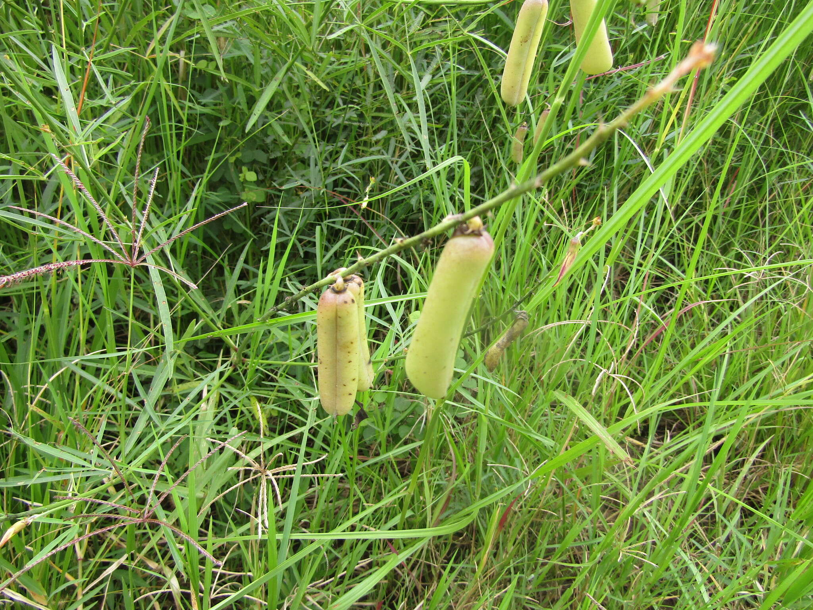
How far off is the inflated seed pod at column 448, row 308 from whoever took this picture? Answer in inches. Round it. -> about 8 in
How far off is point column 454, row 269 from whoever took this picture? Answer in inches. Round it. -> about 7 in
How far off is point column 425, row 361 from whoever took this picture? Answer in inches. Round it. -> about 8 in
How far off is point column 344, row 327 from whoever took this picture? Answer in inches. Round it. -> about 9 in
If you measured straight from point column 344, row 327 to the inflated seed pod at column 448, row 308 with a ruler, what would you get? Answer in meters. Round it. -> about 0.05 m
